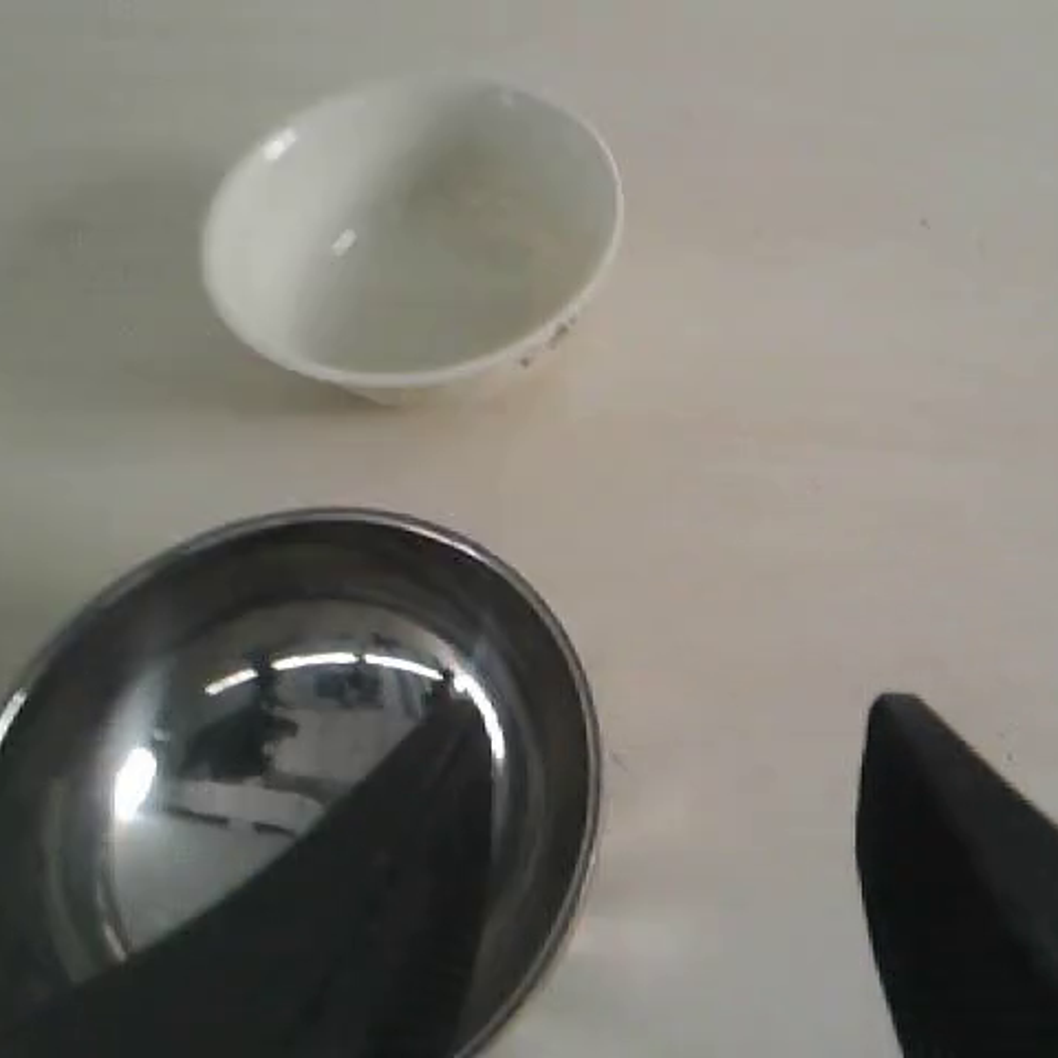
For the white bowl near (415,236), the width is 13.3 cm.
Relative to the camera, the white bowl near (415,236) sits at a depth of 40.2 cm.
distance from the white bowl near (415,236) to the smooth steel bowl near (245,677) is roughly 19.5 cm
The scene depth at the smooth steel bowl near (245,677) is 26.4 cm.
